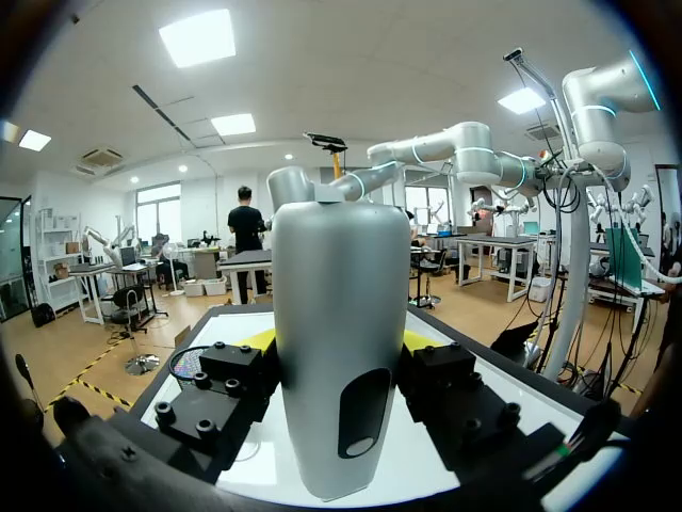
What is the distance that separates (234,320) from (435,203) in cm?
562.5

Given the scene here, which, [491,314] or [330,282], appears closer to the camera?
[330,282]

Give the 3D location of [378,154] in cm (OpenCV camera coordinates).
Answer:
(15.3, -37.7, 83.1)

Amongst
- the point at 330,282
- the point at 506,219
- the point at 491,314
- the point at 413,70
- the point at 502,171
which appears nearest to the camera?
the point at 330,282

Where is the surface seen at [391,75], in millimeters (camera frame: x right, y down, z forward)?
(563, -1909, 1884)

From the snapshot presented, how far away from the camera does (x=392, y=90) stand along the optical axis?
86.85 inches

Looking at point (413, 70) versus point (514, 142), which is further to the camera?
point (514, 142)

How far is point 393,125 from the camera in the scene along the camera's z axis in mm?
3269

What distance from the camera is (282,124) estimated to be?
302.3 cm

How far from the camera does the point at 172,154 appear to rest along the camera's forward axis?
119.82 inches

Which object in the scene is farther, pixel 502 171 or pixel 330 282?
pixel 502 171

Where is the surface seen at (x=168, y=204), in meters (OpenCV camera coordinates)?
(-4.453, -1.165, 4.530)

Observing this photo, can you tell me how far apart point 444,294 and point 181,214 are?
593.0 cm

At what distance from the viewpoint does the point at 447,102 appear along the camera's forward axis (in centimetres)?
236.3

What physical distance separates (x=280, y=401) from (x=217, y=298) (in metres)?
3.508

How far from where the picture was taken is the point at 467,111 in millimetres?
2492

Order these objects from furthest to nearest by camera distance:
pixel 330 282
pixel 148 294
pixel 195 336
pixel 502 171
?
pixel 148 294 > pixel 502 171 > pixel 195 336 > pixel 330 282

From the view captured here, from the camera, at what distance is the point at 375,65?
5.665 feet

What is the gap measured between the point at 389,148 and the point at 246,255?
1735 mm

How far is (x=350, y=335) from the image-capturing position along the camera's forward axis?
0.074m

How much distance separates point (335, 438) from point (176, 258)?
207.70 inches

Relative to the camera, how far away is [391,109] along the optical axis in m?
2.724

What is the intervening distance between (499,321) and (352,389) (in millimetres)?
2487
